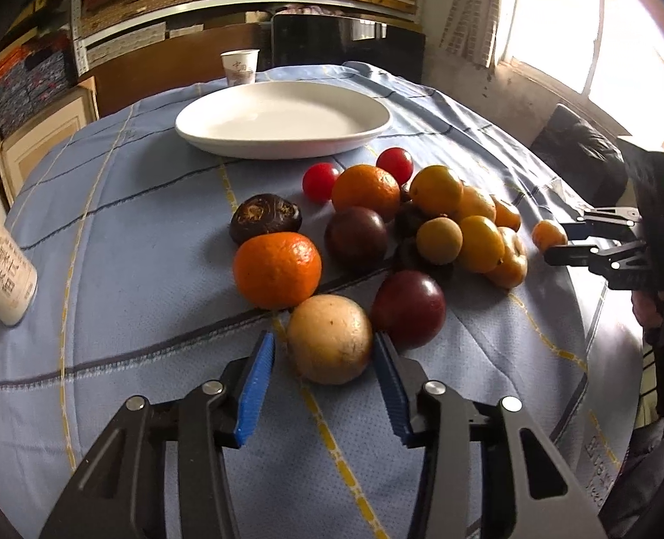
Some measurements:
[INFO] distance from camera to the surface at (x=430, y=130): 35 cm
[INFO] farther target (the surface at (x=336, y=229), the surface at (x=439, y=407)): the surface at (x=336, y=229)
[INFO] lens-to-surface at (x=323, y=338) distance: 11 cm
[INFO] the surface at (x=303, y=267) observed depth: 13 cm
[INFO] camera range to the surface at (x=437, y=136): 34 cm
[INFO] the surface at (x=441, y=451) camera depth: 5 cm
